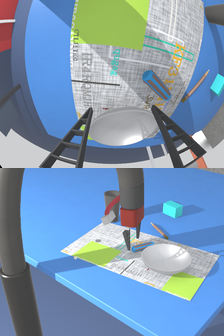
distance camera the bowl near x=122, y=126
In centimetres, please. Return JSON.
Answer:
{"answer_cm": 20.8}
From where the camera sits, does the pencil near x=194, y=87 lie nearer than the screwdriver near x=157, y=85? Return JSON.
Answer:
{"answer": false}
Judge whether the spot at pixel x=52, y=70 lies more than 30 cm away from the camera. Return JSON.
Answer:
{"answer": false}
